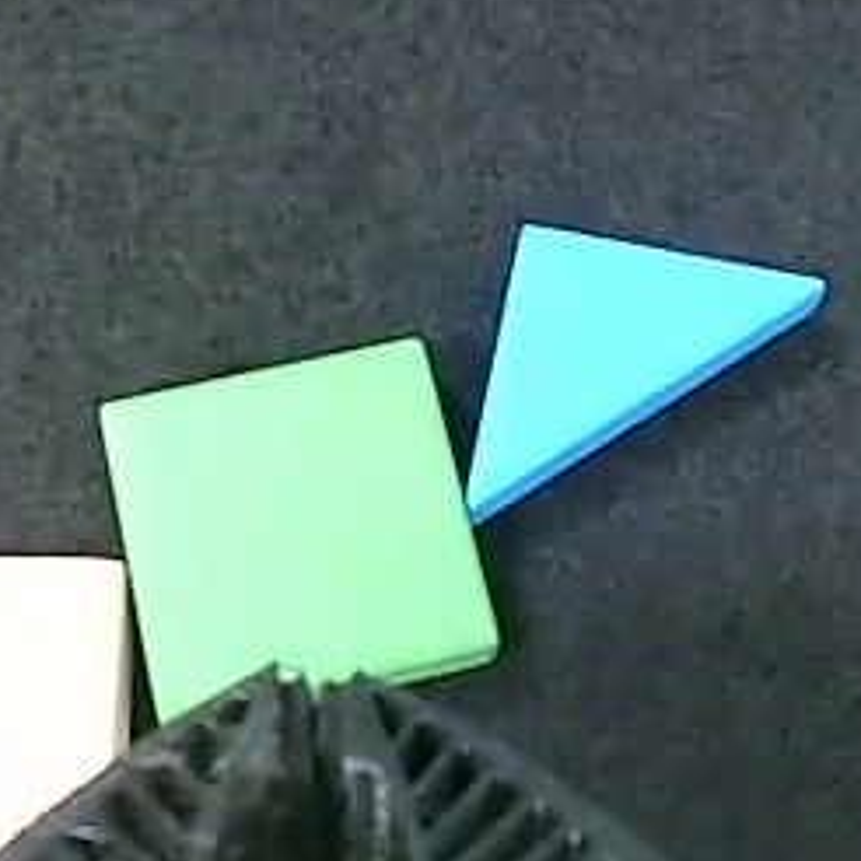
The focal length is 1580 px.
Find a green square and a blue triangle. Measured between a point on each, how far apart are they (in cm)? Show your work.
Green square: at (295, 523), depth ≈ 16.6 cm
Blue triangle: at (614, 323), depth ≈ 17.4 cm
Offset across the image ≈ 4.0 cm
Depth offset = 17.4 - 16.6 = 0.8 cm
Total distance = √(offset across the image² + depth offset²) = √(4.0² + 0.8²) = 4.1 cm
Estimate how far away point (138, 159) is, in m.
0.188
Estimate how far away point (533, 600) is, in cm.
17.2
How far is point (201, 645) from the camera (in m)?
0.162
